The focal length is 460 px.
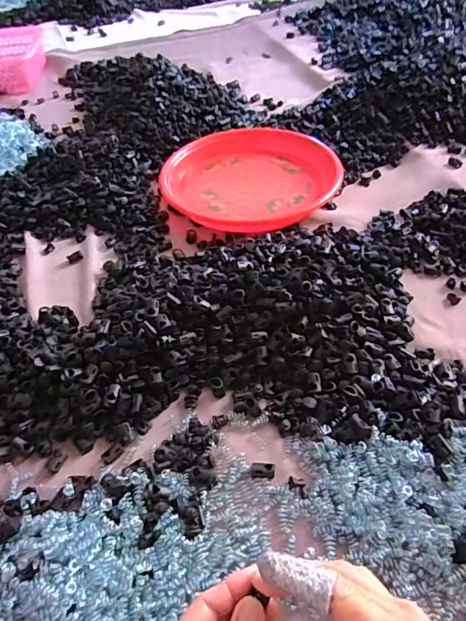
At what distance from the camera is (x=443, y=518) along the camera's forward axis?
0.342 metres

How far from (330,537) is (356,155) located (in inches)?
22.72

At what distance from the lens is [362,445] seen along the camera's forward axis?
384mm

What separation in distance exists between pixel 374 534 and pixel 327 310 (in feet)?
0.678

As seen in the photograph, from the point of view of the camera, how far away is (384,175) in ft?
2.259

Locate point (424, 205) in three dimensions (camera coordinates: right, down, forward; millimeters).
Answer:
(259, -142, 615)

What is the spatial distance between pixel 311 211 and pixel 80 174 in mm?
348

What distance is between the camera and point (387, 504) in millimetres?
354

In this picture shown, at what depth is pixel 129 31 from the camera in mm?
1281

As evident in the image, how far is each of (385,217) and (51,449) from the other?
49.1 centimetres

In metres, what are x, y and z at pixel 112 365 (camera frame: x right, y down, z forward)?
(-0.115, 0.052, 0.435)

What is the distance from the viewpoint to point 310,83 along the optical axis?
91.6 cm

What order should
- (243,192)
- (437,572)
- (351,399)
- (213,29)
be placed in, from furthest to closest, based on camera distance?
(213,29) → (243,192) → (351,399) → (437,572)

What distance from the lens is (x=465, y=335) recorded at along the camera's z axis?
1.587 ft

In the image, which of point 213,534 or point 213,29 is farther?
point 213,29

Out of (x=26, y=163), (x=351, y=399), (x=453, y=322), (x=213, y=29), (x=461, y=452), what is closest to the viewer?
(x=461, y=452)

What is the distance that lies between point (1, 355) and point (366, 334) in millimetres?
369

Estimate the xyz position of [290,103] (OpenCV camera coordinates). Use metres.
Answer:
(0.109, -0.398, 0.873)

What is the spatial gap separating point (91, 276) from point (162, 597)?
0.369m

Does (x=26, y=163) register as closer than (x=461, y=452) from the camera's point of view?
No

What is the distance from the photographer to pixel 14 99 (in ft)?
3.236

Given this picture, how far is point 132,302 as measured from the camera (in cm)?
49.2

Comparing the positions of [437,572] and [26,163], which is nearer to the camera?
[437,572]
